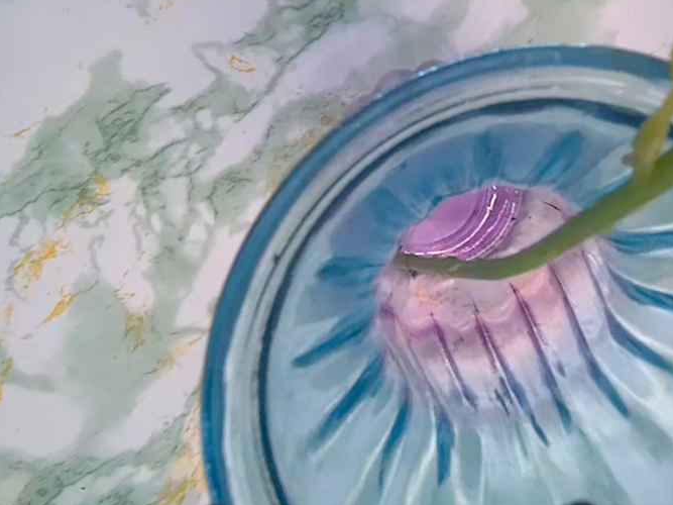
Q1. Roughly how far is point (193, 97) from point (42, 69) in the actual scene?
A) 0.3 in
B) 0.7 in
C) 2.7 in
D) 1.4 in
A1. C) 2.7 in

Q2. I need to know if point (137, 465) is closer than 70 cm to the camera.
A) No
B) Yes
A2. B) Yes

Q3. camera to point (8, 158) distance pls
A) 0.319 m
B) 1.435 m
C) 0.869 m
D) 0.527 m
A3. A) 0.319 m

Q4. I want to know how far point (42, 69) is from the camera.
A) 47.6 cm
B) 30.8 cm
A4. B) 30.8 cm

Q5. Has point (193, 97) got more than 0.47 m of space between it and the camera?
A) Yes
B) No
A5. B) No

